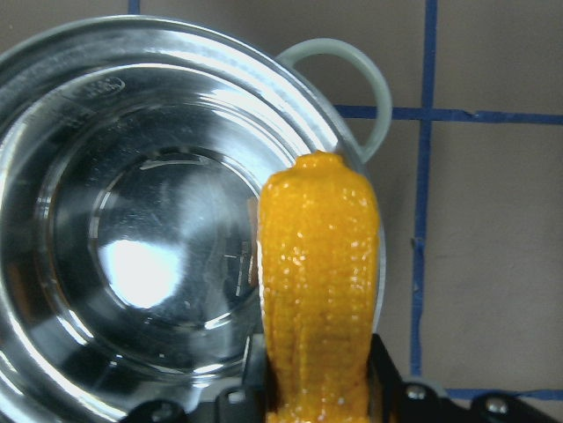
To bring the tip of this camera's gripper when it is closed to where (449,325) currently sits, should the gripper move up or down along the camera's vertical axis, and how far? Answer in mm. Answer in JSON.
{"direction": "down", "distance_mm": 39}

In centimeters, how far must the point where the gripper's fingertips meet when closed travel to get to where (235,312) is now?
14.9

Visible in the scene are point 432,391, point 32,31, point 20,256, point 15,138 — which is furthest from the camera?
point 32,31

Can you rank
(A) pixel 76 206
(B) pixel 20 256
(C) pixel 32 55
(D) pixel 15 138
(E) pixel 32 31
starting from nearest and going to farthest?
(C) pixel 32 55, (D) pixel 15 138, (B) pixel 20 256, (A) pixel 76 206, (E) pixel 32 31

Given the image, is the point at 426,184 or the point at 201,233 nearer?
the point at 201,233

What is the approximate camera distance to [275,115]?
0.216 meters

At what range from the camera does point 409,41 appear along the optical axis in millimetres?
335

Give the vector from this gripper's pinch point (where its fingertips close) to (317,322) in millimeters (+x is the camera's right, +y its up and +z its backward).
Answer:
(-1, 24, 29)

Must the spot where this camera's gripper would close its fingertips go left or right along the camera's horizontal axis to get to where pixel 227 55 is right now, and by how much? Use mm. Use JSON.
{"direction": "left", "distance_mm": 39}

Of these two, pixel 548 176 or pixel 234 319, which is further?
pixel 548 176

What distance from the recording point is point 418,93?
336 millimetres

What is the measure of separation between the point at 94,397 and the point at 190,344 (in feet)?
0.233

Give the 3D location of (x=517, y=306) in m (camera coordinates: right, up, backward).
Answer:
(0.197, -0.083, -0.346)

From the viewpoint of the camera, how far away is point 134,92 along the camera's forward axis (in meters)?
0.240

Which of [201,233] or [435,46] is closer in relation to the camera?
[201,233]

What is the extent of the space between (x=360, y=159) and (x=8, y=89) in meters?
0.180

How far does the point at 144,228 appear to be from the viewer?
29.6 centimetres

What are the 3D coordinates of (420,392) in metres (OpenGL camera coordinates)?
(0.037, -0.051, -0.112)

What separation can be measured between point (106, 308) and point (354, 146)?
0.687ft

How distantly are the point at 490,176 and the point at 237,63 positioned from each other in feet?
0.808

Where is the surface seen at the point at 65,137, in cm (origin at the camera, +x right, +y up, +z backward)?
(-13.6, 4.4, -25.0)

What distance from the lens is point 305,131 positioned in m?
0.205

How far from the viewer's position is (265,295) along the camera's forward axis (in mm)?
136

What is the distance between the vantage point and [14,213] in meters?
0.245

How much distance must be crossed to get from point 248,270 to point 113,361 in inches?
4.22

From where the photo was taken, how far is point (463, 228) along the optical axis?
342 mm

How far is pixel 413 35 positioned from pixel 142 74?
0.225 m
